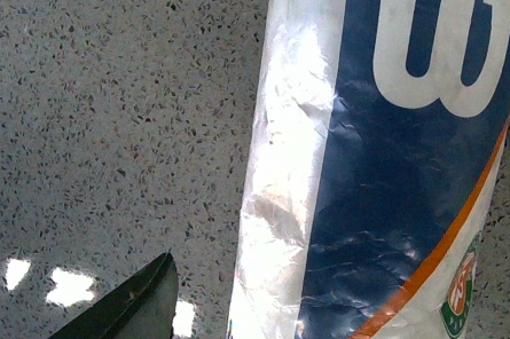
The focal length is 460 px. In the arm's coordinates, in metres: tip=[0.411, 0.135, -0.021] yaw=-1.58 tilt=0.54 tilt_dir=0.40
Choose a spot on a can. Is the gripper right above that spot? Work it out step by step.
Can: pixel (390, 174)
Going straight down, the gripper lands at: (357, 268)
Gap right in the picture ≈ 0.007 m
Gap up in the picture ≈ 0.021 m
Picture right, in the arm's axes = (cos(yaw), sin(yaw)) = (cos(-1.58), sin(-1.58)) = (-0.009, -1.000)
Picture up, in the arm's axes = (-sin(yaw), cos(yaw)) = (1.000, -0.009)
Move = gap right × picture right + gap up × picture up = 0.007 × (-0.009, -1.000) + 0.021 × (1.000, -0.009) = (0.021, -0.007) m
Target = tip + move = (0.411, 0.135) + (0.021, -0.007) = (0.432, 0.128) m
Length of the move = √(0.021² + (-0.007)²) = 0.022 m
Lined up (within 0.02 m)? 0.022 ≥ 0.02, so no
